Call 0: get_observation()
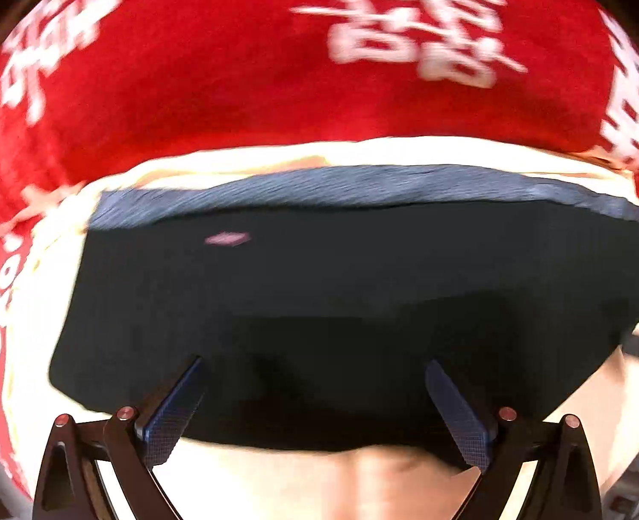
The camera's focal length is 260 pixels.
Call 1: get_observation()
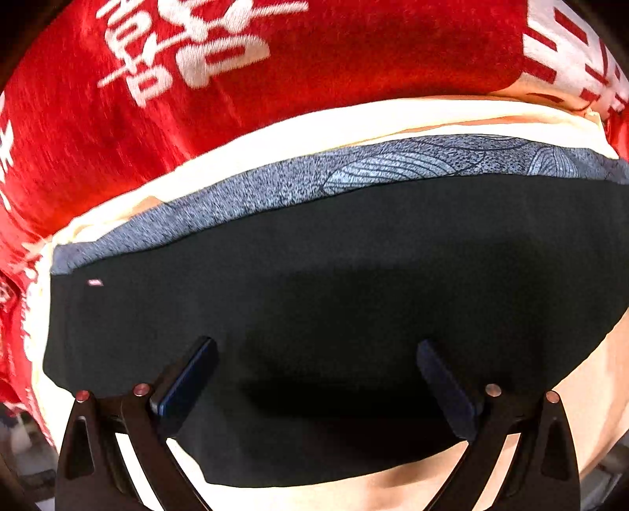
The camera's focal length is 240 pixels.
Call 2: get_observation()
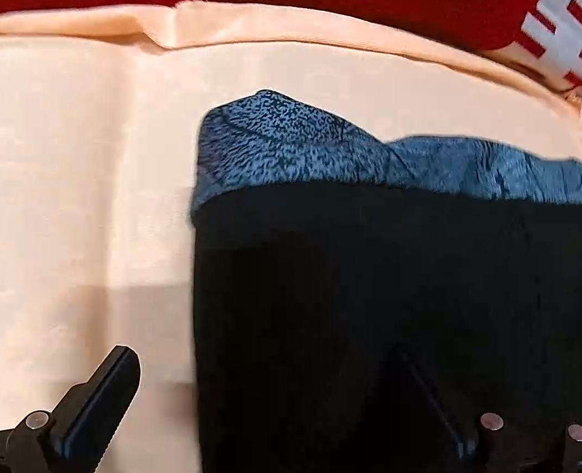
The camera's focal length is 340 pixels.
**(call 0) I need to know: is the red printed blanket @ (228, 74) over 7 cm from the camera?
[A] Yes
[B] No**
[A]

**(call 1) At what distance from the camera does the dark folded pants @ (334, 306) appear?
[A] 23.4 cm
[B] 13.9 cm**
[B]

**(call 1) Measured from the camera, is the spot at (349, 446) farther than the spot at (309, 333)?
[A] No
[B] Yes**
[A]

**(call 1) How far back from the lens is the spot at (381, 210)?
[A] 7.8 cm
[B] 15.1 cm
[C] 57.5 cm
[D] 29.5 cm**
[B]

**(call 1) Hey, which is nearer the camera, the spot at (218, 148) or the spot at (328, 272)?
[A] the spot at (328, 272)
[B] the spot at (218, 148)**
[A]

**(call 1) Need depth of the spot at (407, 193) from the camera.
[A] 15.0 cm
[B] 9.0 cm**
[A]

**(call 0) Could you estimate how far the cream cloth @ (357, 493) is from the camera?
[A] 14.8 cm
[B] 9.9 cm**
[B]

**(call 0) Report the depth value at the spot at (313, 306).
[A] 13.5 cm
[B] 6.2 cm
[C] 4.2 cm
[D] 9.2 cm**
[A]

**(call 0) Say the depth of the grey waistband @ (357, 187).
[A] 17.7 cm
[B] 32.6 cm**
[A]

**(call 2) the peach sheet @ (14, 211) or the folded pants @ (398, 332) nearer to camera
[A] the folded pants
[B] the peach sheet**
[A]

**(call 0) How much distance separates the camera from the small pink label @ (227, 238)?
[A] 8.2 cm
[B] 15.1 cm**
[B]

